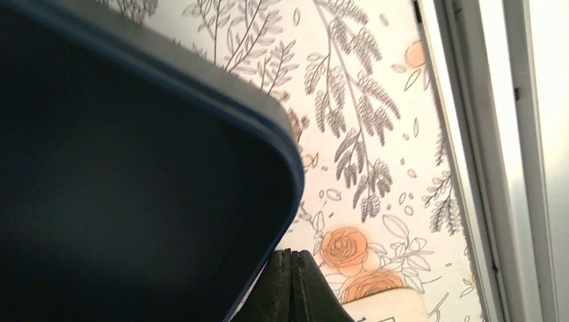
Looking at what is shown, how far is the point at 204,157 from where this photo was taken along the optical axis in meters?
0.133

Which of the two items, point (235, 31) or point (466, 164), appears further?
point (466, 164)

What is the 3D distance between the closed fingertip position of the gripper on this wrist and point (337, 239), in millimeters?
67

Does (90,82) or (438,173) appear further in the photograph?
(438,173)

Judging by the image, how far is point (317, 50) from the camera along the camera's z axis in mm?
122

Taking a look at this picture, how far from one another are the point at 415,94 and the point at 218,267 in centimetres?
13.4

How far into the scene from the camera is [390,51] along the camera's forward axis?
0.124 metres

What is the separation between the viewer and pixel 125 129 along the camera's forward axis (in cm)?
12.8

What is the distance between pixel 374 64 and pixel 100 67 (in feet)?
0.380

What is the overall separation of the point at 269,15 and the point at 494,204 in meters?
0.150

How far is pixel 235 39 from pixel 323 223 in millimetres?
98

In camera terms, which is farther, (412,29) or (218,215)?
(218,215)

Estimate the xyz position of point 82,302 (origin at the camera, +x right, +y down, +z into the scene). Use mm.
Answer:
(-116, 81, 163)

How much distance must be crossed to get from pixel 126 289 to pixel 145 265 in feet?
0.070

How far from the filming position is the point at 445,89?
0.131 m

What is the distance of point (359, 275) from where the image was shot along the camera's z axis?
0.166 m

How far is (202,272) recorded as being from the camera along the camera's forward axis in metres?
0.160

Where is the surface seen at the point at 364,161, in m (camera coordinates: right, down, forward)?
(0.038, 0.001, 0.141)

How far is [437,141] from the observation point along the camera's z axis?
5.51 inches

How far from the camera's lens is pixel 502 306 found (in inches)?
7.35

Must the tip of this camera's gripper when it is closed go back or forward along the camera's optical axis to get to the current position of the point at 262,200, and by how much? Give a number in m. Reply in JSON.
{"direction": "forward", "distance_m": 0.045}

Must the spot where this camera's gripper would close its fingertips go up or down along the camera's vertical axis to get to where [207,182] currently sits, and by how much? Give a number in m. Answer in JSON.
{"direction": "up", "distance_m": 0.024}

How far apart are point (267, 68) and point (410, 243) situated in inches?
4.74

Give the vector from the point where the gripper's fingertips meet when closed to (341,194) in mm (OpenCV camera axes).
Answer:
(27, -17, 52)

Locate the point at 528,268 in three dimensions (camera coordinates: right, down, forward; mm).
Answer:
(142, 64, 168)
